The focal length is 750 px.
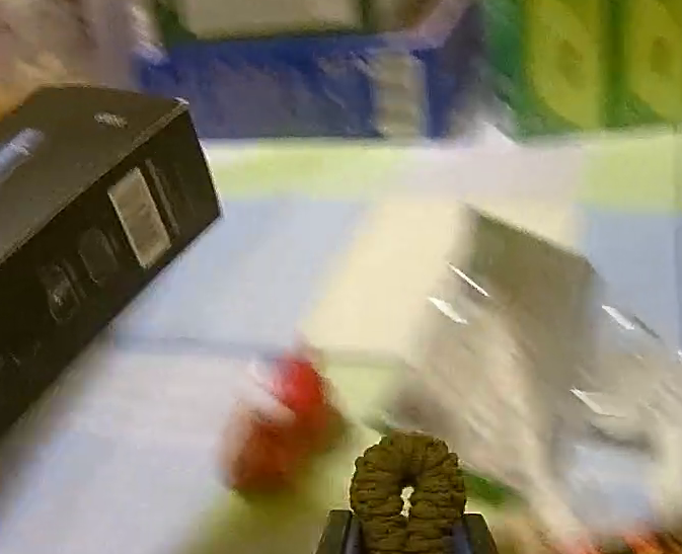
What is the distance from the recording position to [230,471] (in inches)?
13.14

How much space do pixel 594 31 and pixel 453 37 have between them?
12.3 centimetres

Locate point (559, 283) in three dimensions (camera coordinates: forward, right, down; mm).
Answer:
(406, 120, 2)

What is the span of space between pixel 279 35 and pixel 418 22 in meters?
0.122

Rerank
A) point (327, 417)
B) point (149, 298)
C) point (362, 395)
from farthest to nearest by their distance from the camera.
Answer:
point (149, 298)
point (362, 395)
point (327, 417)

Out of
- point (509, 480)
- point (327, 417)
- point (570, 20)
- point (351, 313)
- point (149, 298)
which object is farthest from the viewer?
point (570, 20)

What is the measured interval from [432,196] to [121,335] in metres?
0.247

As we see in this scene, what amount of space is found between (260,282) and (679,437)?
0.996ft

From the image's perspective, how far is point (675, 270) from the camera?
0.450 m

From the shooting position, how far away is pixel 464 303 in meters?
0.358

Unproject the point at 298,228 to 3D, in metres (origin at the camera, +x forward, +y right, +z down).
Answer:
(0.555, -0.031, -0.036)

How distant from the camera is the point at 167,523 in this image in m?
0.342

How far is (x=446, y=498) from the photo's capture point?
0.122m

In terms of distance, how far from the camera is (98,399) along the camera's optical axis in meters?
0.427

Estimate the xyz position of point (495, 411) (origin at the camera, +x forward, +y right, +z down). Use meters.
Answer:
(0.335, 0.070, 0.061)

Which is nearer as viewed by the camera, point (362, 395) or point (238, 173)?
point (362, 395)

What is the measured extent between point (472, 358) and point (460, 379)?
0.012 m

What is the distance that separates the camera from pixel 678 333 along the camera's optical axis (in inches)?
15.83

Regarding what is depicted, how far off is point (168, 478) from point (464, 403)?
6.05 inches

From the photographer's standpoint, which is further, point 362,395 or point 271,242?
point 271,242

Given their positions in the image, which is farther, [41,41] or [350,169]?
[41,41]

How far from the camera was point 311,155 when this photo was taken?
65.1 centimetres

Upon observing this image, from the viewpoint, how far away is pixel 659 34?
0.571m
